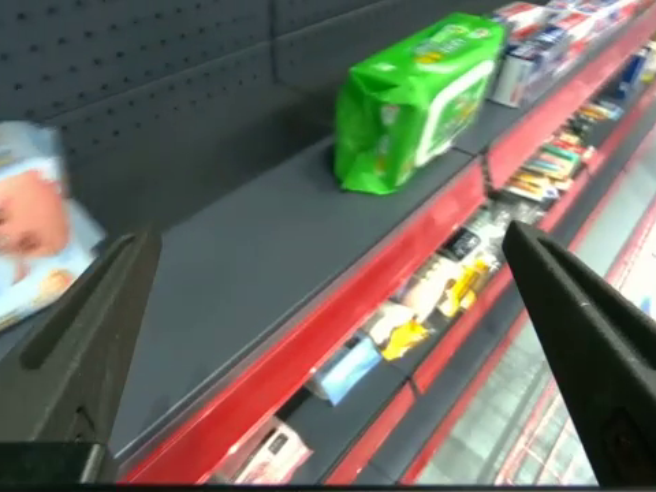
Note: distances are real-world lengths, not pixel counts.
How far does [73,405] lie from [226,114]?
54.3 centimetres

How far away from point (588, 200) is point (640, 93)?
388 millimetres

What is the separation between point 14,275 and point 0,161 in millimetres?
75

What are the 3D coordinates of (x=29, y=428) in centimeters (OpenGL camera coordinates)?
(-4.7, -2.9, -6.8)

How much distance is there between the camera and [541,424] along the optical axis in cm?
127.7

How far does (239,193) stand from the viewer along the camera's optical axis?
1.434ft

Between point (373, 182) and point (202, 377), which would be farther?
point (373, 182)

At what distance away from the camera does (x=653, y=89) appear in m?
1.647

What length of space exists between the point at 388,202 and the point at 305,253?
0.098 metres

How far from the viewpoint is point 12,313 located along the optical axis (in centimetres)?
30.3

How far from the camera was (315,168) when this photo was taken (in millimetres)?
459

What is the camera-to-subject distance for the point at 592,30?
0.707m

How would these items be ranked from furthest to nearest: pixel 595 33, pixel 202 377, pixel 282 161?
1. pixel 595 33
2. pixel 282 161
3. pixel 202 377

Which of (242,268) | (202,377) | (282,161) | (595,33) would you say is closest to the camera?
(202,377)

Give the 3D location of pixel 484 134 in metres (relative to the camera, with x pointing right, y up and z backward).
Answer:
(0.173, 0.124, -0.515)

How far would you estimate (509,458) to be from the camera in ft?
3.663

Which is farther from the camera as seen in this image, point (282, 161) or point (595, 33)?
point (595, 33)

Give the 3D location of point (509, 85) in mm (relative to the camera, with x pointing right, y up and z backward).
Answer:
(216, 192, -557)

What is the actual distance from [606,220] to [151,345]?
78.54 inches

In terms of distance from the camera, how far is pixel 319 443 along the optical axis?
26.70 inches

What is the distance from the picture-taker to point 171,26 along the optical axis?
0.512m

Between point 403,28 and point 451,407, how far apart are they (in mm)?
894

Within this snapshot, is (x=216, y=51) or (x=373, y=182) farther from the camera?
(x=216, y=51)
